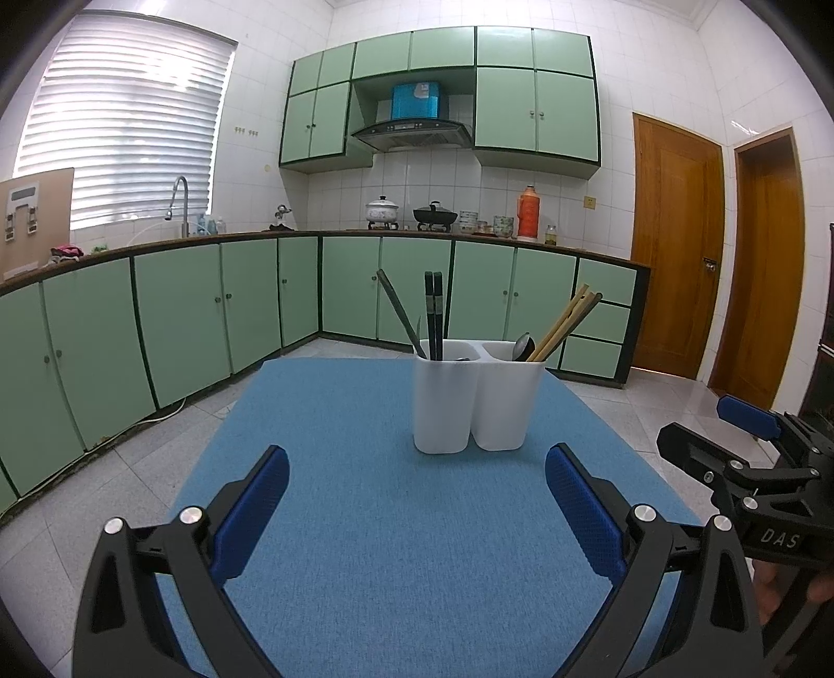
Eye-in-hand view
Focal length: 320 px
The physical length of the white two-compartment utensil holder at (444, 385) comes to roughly 14 cm.
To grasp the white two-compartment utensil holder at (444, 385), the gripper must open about 7 cm.
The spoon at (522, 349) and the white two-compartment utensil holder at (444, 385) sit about 12 cm from each other.
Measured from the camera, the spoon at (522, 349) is 38 cm away.
